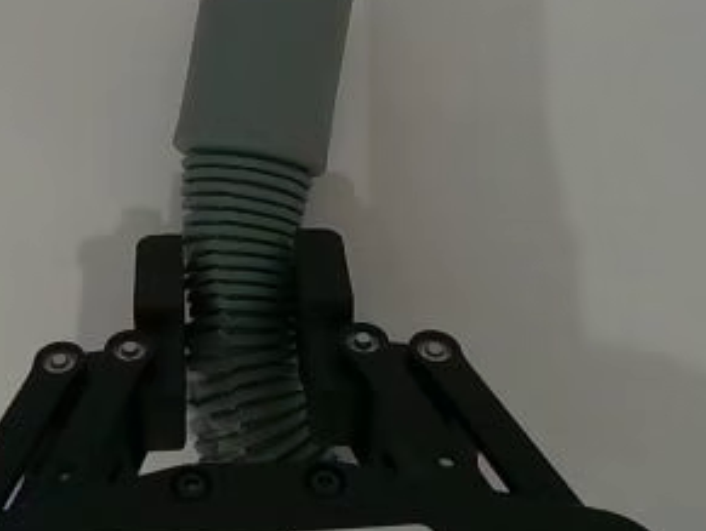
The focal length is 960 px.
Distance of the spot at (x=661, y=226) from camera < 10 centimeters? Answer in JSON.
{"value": false}
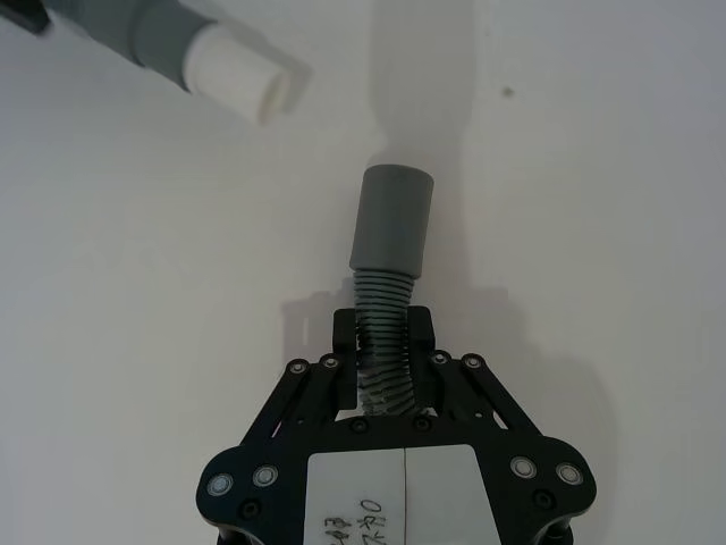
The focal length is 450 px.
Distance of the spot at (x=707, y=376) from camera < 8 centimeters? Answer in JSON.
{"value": false}
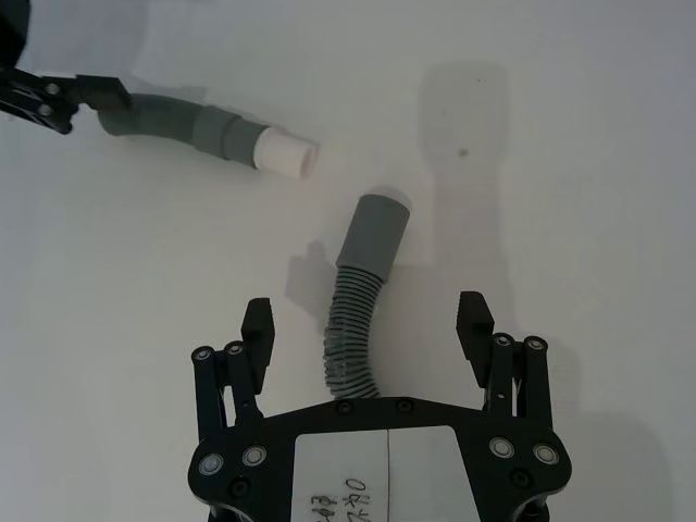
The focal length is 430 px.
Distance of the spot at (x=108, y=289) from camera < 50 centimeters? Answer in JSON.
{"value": true}
